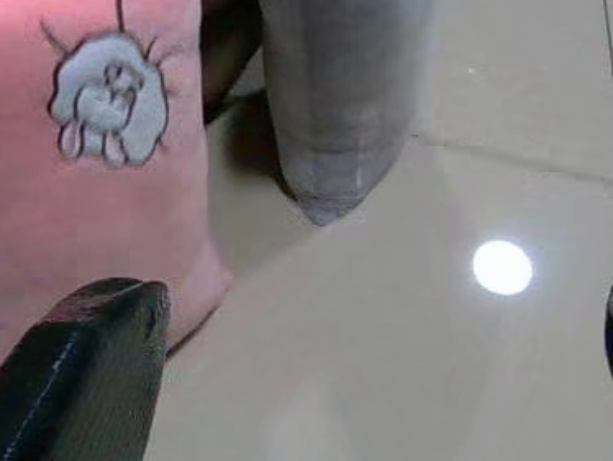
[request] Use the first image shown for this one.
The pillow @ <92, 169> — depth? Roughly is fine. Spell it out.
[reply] thirty-nine centimetres
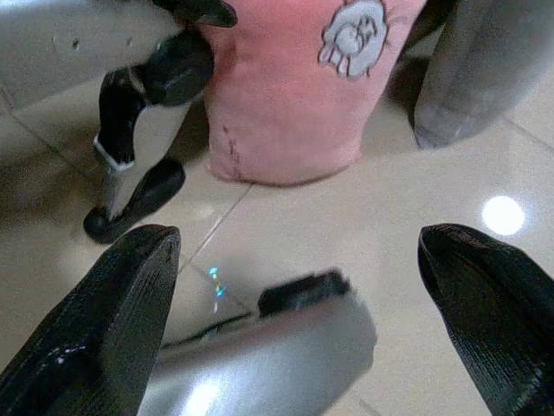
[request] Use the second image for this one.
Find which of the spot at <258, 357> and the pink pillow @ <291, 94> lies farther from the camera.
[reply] the pink pillow @ <291, 94>
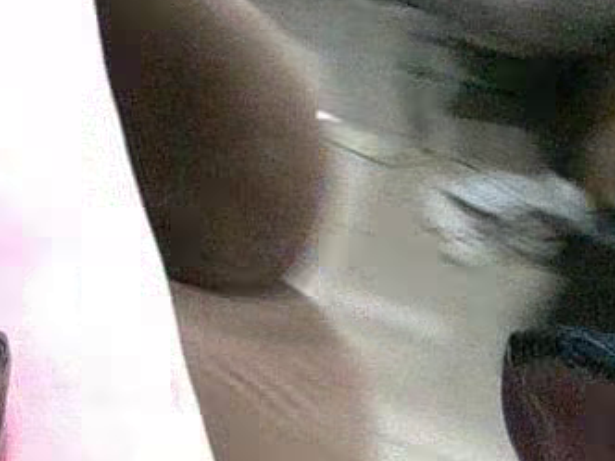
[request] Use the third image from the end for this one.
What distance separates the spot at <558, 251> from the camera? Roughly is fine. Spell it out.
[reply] seventy-three centimetres
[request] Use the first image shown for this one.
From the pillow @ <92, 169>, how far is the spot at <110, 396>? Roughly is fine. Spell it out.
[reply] thirty-three centimetres
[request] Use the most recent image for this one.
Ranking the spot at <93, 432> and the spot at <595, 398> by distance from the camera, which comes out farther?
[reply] the spot at <93, 432>
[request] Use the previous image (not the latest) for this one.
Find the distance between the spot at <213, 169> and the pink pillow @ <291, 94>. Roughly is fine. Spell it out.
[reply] twenty-six centimetres
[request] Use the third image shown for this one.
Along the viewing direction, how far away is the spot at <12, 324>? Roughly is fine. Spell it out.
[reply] twelve centimetres
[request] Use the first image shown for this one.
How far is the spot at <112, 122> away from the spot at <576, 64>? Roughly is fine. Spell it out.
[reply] seventy-one centimetres
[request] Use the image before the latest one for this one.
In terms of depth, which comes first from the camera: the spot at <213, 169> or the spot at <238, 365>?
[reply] the spot at <238, 365>
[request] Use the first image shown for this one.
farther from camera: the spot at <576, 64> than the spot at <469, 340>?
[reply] yes
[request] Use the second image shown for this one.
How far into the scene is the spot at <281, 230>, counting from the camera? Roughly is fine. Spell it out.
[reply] sixty-one centimetres
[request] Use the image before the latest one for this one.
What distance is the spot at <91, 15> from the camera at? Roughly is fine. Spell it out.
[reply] twenty-six centimetres
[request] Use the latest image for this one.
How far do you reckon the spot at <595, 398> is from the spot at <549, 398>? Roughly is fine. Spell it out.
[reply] one centimetre
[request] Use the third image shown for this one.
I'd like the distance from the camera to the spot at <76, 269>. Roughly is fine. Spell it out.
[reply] thirteen centimetres
